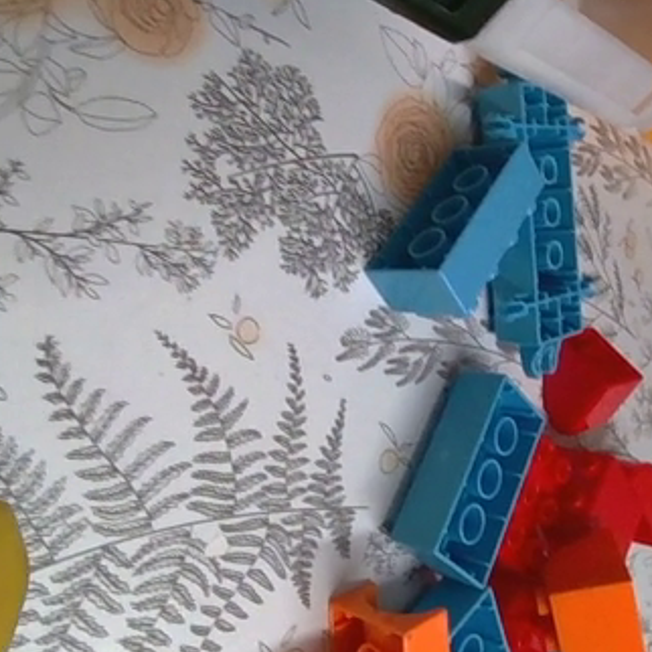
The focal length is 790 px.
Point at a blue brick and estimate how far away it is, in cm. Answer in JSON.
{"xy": [468, 468], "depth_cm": 25.4}
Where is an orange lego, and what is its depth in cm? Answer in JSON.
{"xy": [586, 576], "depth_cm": 27.0}
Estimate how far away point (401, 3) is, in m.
0.23
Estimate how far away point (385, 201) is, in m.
0.26
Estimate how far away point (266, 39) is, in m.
0.23
